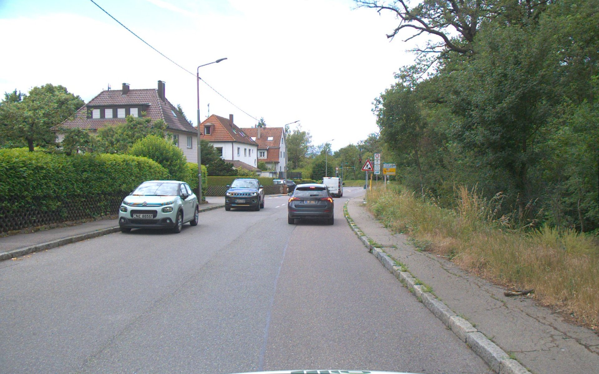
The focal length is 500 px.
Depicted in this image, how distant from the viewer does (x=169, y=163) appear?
24.7 m

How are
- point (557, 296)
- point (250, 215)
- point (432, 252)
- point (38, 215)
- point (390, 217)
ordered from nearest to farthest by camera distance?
point (557, 296) → point (432, 252) → point (38, 215) → point (390, 217) → point (250, 215)

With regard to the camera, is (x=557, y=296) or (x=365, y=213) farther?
(x=365, y=213)

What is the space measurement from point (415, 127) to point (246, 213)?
17.2m

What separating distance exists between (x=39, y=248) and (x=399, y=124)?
96.5 feet

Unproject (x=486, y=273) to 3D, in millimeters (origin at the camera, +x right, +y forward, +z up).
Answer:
(2992, 8283, -1400)

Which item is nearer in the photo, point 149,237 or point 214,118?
point 149,237

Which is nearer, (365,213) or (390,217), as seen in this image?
(390,217)

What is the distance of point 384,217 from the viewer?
18.6m

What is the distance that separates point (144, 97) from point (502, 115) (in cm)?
4700

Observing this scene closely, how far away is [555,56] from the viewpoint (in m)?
14.6

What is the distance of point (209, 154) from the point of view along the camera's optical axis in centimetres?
6820

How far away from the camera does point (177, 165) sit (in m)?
25.4

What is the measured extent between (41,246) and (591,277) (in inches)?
396

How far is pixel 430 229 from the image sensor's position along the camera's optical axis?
41.2 feet

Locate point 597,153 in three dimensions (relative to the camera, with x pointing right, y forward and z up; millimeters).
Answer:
(9858, 16920, 980)

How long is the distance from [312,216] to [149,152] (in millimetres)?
10462

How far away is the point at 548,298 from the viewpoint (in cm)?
623

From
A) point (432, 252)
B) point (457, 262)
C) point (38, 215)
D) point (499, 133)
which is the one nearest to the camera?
point (457, 262)

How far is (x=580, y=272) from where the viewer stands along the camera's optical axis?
6089 millimetres

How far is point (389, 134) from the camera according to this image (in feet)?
124

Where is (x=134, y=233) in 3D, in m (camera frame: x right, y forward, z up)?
(-4.97, 14.80, -1.39)

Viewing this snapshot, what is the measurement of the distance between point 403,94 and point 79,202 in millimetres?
23212
